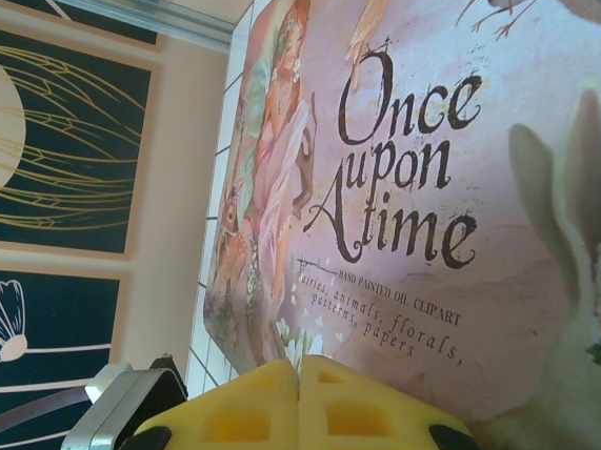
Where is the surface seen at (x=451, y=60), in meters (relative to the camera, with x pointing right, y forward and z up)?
(0.032, 0.089, 0.035)

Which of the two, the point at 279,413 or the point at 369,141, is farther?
the point at 369,141

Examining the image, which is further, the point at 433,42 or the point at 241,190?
the point at 241,190

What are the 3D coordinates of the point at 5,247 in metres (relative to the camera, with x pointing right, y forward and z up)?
(-0.436, 0.597, -0.033)

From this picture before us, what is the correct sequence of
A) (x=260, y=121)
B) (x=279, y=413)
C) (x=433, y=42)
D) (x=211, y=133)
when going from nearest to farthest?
(x=279, y=413) < (x=433, y=42) < (x=260, y=121) < (x=211, y=133)

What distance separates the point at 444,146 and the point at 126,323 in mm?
679

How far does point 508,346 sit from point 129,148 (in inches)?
27.23

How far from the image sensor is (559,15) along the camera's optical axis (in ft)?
0.226

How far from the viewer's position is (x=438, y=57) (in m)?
0.093

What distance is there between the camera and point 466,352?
0.246 ft

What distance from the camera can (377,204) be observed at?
105mm

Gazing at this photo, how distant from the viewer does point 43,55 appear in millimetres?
615

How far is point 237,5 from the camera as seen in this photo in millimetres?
647

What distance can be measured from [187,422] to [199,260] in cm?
66.3

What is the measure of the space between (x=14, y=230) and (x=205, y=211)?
0.287 meters

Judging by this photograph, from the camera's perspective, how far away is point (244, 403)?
0.231 feet

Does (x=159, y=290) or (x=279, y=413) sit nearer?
(x=279, y=413)

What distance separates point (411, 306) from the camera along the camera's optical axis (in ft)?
0.294

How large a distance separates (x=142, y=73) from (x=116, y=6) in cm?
10.2

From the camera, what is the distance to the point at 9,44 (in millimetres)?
596

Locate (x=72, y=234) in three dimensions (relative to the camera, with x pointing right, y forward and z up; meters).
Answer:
(-0.355, 0.634, -0.015)

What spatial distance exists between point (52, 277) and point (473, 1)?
2.264 feet

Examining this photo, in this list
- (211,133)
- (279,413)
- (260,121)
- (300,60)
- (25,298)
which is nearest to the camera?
(279,413)
